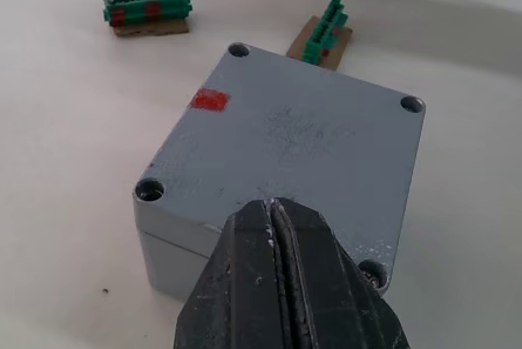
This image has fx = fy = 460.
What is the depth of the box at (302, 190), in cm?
11.8
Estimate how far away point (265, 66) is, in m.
0.150
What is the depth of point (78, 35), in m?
0.229
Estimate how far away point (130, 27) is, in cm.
22.8
